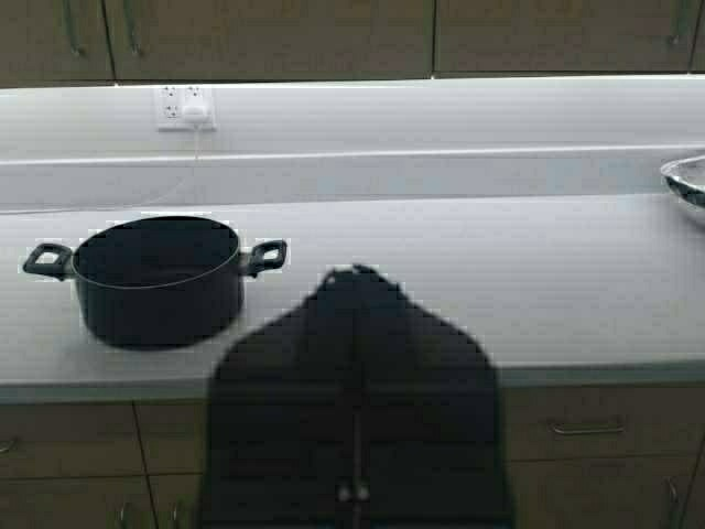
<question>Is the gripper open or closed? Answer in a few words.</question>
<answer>It is closed.</answer>
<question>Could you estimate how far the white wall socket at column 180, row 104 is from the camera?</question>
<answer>117.6 centimeters.</answer>
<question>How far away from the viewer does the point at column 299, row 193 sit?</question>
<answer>124.9 centimeters.</answer>
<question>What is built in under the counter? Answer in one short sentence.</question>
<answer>Drawers and cabinets with metal handles are under the counter.</answer>
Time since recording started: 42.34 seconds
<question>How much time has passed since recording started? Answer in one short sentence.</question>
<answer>42.34 seconds have passed since recording started.</answer>
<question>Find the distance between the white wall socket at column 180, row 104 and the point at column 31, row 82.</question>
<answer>33.1 centimeters.</answer>
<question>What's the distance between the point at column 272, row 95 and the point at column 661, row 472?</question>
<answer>81.8 centimeters.</answer>
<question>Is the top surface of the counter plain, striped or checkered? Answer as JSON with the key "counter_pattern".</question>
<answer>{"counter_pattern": "plain"}</answer>
